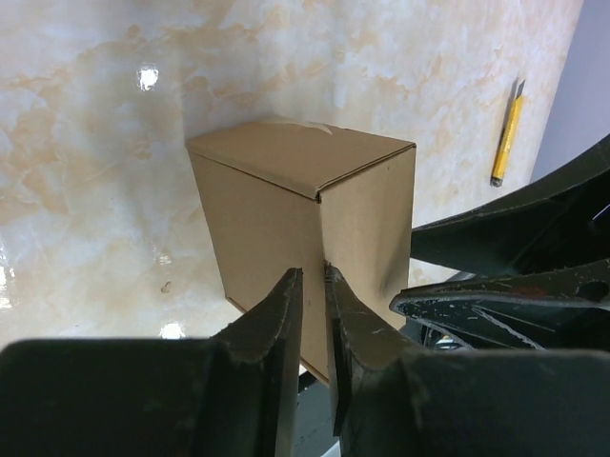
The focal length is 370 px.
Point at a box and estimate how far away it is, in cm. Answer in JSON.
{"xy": [276, 200], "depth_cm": 14.9}
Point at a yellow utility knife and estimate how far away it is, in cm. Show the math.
Location: (507, 138)
Endpoints: (494, 186), (522, 82)
Size in the image = sqrt((522 - 494)**2 + (186 - 82)**2) = 108 px
Real size ~ 14.3 cm
Depth = focal length * real size / size in the image = 370 * 14.3 / 108 = 49.0 cm
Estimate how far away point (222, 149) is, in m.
0.175
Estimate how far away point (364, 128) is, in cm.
29.6
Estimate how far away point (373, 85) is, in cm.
28.7
